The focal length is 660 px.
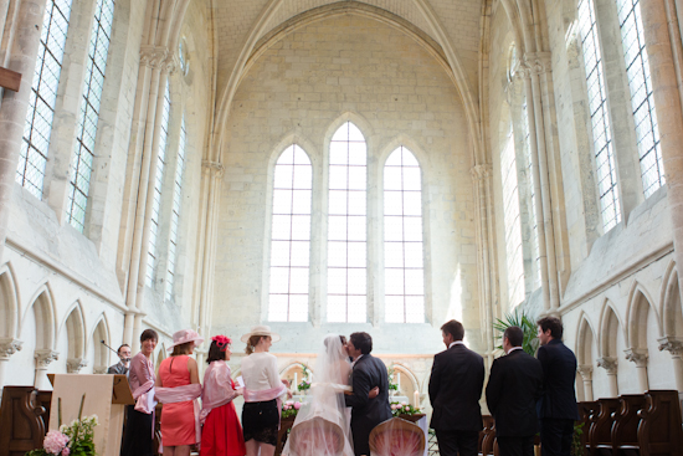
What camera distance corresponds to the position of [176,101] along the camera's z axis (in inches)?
589

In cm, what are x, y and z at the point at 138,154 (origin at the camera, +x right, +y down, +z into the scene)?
(-366, -132, 1210)

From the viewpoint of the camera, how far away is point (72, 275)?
30.4 feet

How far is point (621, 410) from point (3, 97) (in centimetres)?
705

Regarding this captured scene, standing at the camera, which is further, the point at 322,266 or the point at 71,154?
the point at 322,266

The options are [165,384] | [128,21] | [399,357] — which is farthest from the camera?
[399,357]

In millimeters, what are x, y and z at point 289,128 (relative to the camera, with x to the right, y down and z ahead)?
(-1374, -2656, 17821)

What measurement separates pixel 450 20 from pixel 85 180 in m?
10.7

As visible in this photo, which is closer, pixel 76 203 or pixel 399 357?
pixel 76 203

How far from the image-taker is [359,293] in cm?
1668

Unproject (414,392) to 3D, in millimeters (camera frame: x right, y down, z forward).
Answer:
(1716, 3868, 15493)

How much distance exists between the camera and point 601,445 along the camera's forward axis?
7.48 metres

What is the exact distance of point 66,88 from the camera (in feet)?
33.1

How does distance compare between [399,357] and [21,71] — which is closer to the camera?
[21,71]

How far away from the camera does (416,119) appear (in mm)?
17948

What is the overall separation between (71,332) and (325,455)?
6.45 m

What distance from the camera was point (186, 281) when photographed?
50.3ft

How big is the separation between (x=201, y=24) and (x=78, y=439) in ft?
44.3

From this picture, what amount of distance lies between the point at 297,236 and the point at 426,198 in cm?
353

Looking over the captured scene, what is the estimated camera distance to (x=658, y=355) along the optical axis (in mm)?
8579

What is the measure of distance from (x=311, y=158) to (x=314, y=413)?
1335 centimetres

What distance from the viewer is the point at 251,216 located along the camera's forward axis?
1713cm

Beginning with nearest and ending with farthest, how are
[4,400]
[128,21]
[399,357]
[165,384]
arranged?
[165,384]
[4,400]
[128,21]
[399,357]
